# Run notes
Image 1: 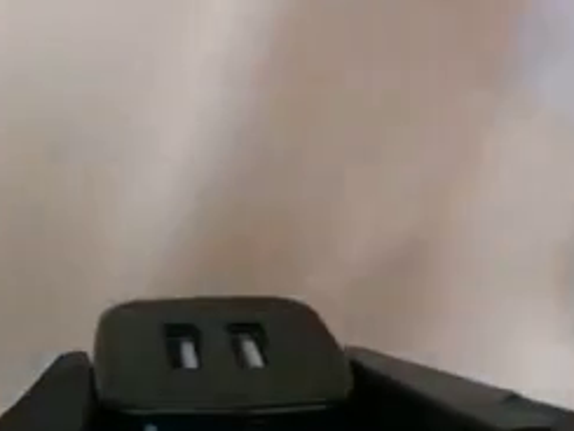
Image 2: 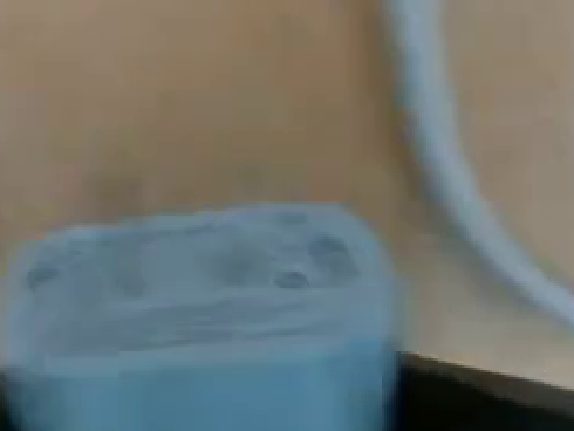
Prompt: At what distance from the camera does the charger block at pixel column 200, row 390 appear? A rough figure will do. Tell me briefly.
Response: 8 centimetres.

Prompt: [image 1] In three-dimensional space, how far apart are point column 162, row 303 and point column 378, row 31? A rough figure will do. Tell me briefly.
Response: Looks like 7 centimetres.

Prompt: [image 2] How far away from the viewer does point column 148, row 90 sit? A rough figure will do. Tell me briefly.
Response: The depth is 9 centimetres.

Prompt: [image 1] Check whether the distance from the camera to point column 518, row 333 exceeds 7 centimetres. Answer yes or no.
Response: Yes.

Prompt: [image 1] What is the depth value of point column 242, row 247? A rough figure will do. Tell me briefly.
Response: Point column 242, row 247 sits about 14 centimetres away.

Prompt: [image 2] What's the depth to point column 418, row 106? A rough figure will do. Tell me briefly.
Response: Point column 418, row 106 sits about 9 centimetres away.

